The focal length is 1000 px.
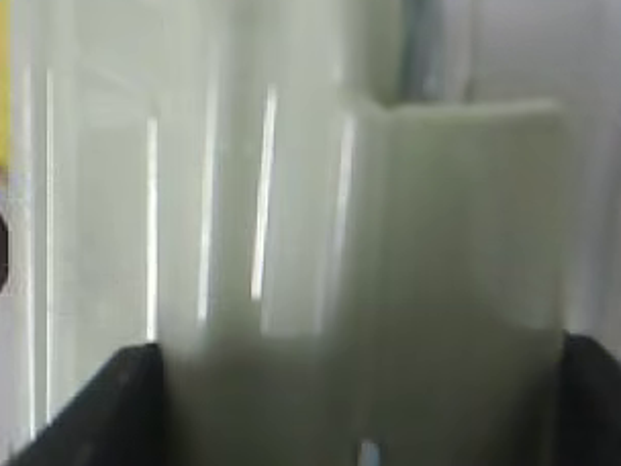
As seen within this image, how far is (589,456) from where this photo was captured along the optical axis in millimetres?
94

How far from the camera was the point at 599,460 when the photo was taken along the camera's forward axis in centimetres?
9.1

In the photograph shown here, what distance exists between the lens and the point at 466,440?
101 mm

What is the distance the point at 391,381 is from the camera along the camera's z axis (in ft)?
0.32

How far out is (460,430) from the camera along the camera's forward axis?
10.0 cm

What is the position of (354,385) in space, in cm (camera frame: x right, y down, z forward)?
(0.4, 1.5, 9.8)

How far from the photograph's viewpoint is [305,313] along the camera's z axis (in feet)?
0.32

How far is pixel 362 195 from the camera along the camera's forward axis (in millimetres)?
94

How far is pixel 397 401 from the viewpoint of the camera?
0.322 feet

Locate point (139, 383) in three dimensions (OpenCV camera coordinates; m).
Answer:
(-0.017, 0.015, 0.104)

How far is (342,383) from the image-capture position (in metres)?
0.10

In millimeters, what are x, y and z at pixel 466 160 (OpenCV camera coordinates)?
(14, -7, 91)
